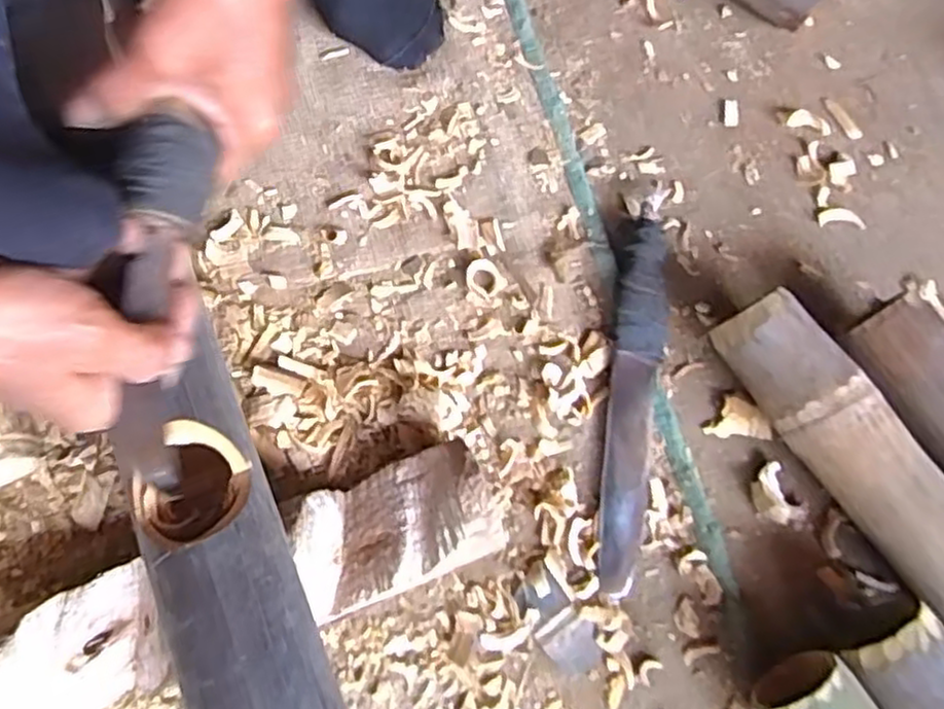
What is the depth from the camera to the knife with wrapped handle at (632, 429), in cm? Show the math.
Edge pixels: (649, 216), (615, 599)
Physical span parallel to the image plane: about 26.0 cm
Span in the image = sqrt((649 - 615)^2 + (599 - 216)^2) = 385 px
Focal length: about 750 px
Distance = focal length * physical span / span in the image = 750 * 26.0 / 385 = 50.6 cm
